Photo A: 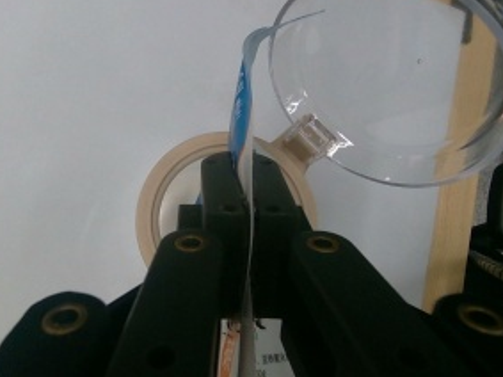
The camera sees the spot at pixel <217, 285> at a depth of 6.7 centimetres.
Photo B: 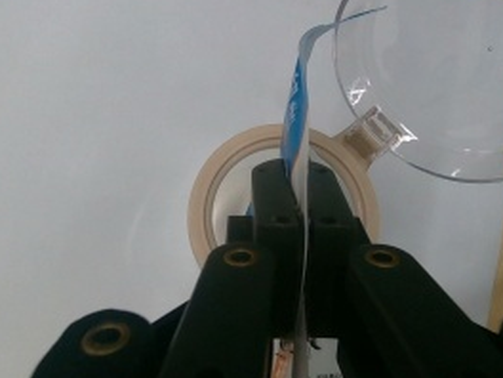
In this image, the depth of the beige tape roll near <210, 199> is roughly 16.7 centimetres.
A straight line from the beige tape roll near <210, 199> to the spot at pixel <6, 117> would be 16.8 centimetres long.
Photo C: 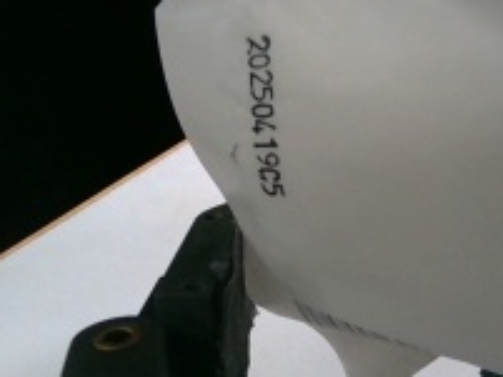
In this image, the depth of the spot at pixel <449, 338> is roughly 6.7 centimetres.
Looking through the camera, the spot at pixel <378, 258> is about 6.6 centimetres away.
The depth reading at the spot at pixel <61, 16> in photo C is 95.9 centimetres.
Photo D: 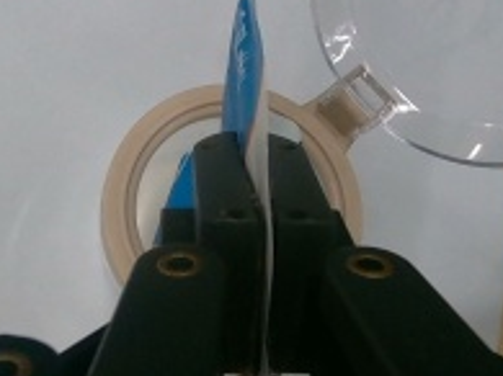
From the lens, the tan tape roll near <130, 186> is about 16.1 centimetres away.
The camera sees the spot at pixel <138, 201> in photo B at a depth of 25.6 centimetres.
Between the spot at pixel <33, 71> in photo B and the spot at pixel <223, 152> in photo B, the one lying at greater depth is the spot at pixel <33, 71> in photo B.
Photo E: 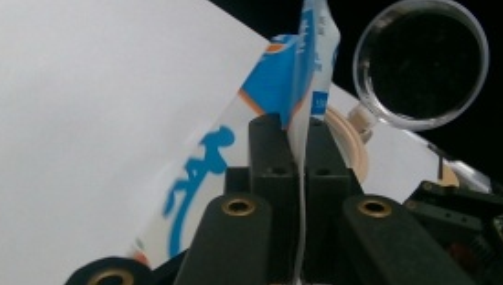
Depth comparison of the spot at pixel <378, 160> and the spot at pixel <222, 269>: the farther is the spot at pixel <378, 160>.
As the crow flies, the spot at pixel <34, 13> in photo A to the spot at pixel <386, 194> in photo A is 27.9 centimetres.
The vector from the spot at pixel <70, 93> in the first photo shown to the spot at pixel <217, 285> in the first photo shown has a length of 23.0 centimetres.
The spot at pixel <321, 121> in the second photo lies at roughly 27.9 centimetres from the camera.
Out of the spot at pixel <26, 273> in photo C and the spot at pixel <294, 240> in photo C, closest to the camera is the spot at pixel <294, 240> in photo C.
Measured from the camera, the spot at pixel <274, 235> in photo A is 8.9 centimetres away.
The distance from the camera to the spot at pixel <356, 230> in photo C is 6.6 centimetres.
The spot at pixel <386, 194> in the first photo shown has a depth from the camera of 29.1 centimetres.
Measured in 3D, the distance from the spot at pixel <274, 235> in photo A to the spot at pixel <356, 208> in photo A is 20.6 centimetres.
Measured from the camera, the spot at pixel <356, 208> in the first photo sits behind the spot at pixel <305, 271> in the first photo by 21.1 centimetres.
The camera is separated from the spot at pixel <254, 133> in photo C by 7.0 centimetres.
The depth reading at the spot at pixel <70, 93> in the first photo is 24.8 centimetres.
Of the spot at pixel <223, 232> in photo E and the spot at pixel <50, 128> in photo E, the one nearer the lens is the spot at pixel <223, 232> in photo E.
